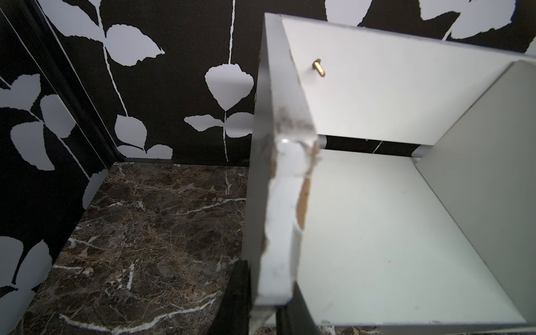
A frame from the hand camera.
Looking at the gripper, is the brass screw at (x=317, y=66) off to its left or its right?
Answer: Going by the photo, right.
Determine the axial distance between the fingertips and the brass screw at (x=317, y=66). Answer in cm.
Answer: 9.0 cm ahead.
